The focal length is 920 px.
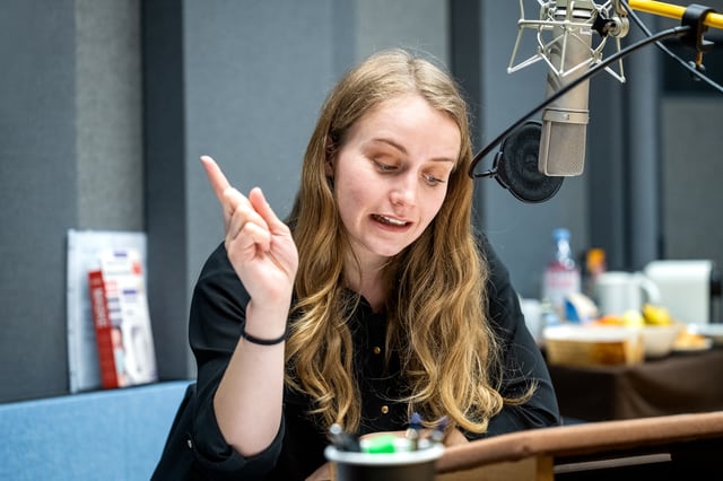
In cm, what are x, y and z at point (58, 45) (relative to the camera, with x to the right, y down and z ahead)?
(-64, -41, 193)

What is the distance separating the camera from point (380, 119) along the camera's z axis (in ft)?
4.48

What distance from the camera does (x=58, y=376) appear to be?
193 cm

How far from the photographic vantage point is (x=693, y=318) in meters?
3.52

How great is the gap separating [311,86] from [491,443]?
1.71m

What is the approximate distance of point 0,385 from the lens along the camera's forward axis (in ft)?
5.99

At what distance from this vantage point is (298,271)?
4.67ft

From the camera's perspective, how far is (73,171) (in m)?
1.95

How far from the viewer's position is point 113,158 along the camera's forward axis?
2121 millimetres

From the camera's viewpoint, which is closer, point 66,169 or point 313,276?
point 313,276

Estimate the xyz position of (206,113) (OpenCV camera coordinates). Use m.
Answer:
(-0.37, -0.30, 2.18)

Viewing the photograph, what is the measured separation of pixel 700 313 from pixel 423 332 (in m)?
2.39

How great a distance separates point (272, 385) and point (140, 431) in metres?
0.62

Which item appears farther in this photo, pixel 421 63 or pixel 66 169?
pixel 66 169

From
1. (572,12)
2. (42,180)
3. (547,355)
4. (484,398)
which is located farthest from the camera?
(547,355)

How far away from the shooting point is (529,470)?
0.82 m

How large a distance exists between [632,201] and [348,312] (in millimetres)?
3482

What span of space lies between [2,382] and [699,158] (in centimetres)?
476

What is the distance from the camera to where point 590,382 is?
8.73ft

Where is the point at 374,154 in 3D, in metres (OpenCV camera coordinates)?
(0.02, -0.13, 1.33)

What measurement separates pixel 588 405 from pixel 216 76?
141cm

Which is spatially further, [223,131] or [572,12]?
[223,131]

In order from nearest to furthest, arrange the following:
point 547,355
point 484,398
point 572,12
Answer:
point 572,12, point 484,398, point 547,355
